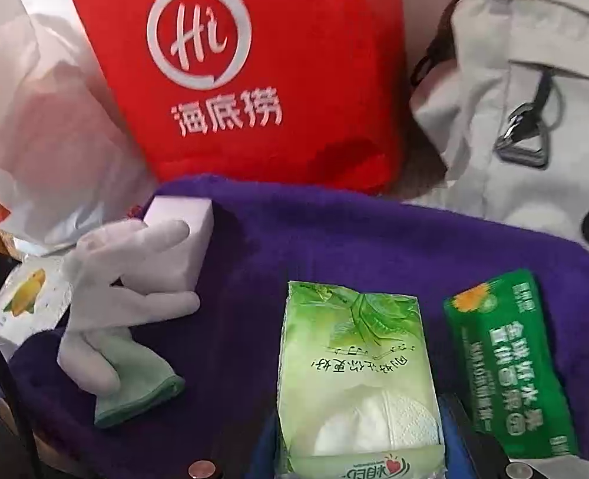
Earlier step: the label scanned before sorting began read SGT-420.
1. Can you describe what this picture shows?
A purple cloth holds a white glove, a pale box-shaped item and two green packets, with a red bag, a white plastic bag and a light grey bag behind it.
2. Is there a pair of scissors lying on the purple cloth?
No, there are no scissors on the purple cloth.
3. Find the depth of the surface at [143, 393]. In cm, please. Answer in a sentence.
It's 18.8 centimeters away.
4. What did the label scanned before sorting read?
The label read SGT-420.
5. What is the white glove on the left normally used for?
Covering and protecting a hand.
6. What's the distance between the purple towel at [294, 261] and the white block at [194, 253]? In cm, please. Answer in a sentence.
It's about 7.0 centimeters.
